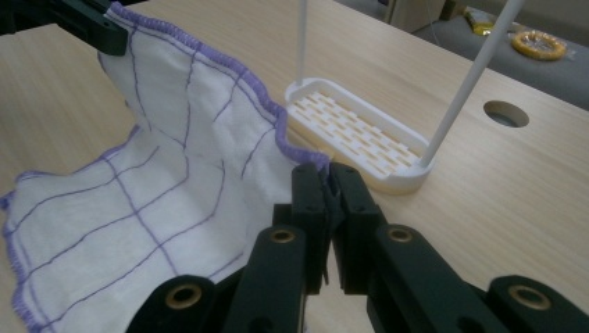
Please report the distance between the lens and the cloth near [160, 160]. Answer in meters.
0.278 m, roughly.
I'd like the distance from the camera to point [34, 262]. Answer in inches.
Close to 8.5 in.
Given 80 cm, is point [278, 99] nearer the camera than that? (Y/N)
Y
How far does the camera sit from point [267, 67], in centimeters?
It's roughly 39.5 cm from the lens.
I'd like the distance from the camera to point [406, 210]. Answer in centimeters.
Estimated at 25.7 cm.
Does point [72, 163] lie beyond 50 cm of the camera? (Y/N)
N
